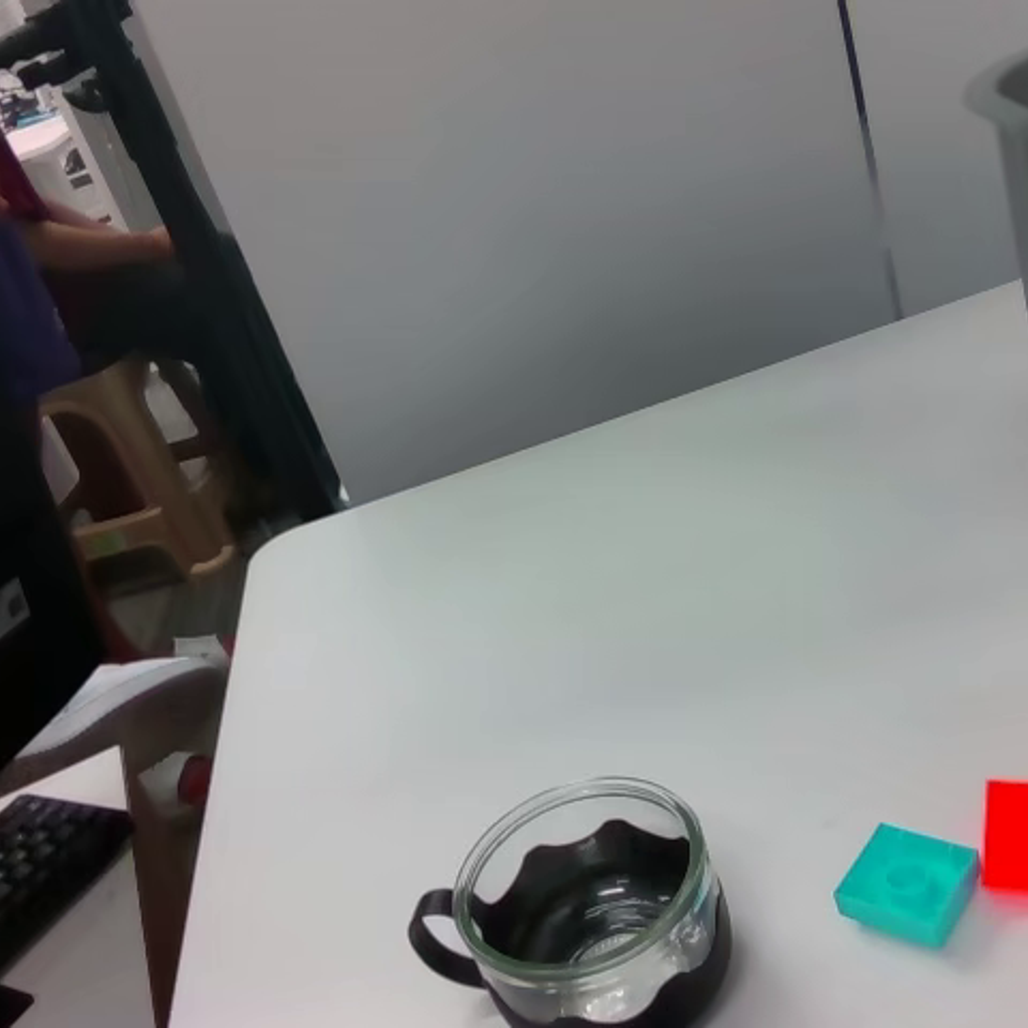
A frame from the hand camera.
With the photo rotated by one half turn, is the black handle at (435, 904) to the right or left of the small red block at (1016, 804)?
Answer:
right
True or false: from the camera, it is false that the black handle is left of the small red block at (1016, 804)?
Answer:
false
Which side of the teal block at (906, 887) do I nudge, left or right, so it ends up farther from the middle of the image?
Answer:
left
